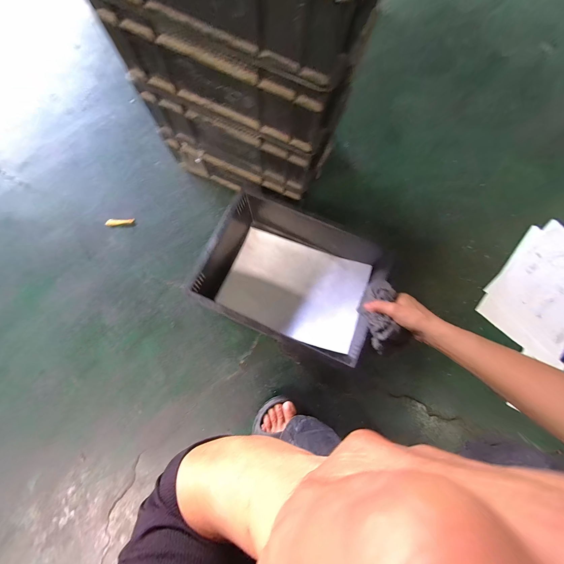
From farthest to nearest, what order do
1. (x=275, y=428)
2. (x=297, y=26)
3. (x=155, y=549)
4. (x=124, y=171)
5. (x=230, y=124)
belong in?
(x=124, y=171)
(x=275, y=428)
(x=230, y=124)
(x=297, y=26)
(x=155, y=549)

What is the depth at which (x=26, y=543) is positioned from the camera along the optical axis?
45.3 cm

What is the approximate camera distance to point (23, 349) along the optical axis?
1.684ft

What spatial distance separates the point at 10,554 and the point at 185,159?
85.3 cm

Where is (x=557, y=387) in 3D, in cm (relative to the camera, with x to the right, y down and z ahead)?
(30.0, 11.5, 26.4)

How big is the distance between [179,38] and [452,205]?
68.3 centimetres

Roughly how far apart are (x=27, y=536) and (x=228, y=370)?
465mm

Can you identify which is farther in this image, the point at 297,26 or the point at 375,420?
the point at 375,420

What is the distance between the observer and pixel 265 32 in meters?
0.255

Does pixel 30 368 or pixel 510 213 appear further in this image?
pixel 510 213

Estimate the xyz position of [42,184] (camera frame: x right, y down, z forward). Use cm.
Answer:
(-59.0, -24.1, 59.5)

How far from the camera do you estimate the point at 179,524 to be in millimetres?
167

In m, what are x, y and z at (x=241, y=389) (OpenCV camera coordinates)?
(-0.086, 0.230, 0.516)

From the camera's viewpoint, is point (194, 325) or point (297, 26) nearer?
point (297, 26)

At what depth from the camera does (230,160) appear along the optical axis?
0.499 meters

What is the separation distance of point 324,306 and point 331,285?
51mm

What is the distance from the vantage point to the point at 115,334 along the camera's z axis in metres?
0.525

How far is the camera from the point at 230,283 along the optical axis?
1.771 ft

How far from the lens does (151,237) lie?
1.895 feet

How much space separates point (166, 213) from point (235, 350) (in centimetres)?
37.2

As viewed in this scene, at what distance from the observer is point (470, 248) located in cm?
60.8

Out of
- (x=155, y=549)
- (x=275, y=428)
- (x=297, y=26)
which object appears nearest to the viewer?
(x=155, y=549)

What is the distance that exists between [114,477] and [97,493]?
1.49 inches
